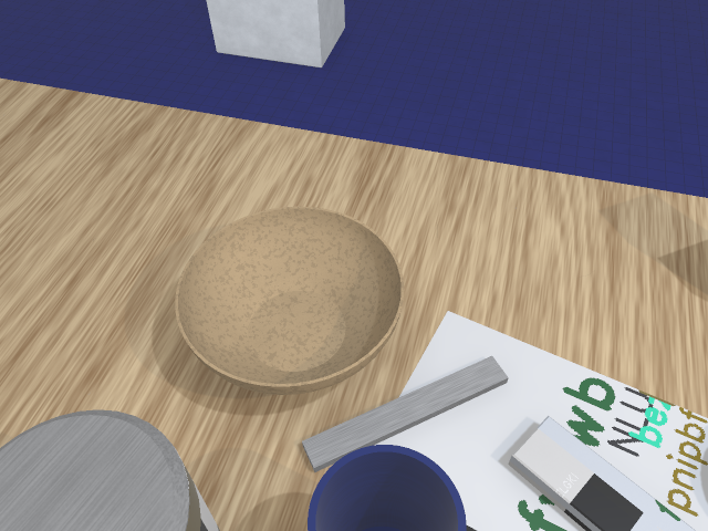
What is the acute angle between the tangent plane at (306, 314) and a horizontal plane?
0°.
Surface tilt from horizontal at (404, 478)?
89°.
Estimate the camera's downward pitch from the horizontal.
49°.
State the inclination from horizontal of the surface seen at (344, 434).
0°.
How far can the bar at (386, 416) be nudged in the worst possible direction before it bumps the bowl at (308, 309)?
0.021 m.
